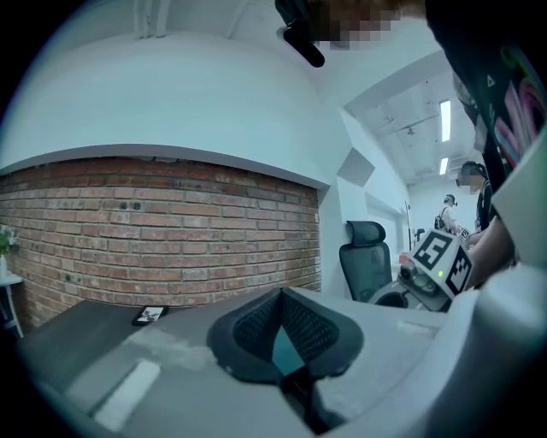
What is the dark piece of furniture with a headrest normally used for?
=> Sitting on
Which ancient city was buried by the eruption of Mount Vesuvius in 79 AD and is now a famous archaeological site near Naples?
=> The city was Pompeii.
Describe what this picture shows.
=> A fisheye view from a black gripper above a grey tabletop shows a brick wall, an office chair, and people in a bright white room, with another device bearing black-and-white markers at the right.
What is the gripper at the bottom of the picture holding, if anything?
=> Nothing
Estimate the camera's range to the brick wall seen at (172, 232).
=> The brick wall seen at (172, 232) appears at a camera distance of 18.3 inches.
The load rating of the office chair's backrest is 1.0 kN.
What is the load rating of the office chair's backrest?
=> The load rating of the office chair's backrest is 1.0 kN.
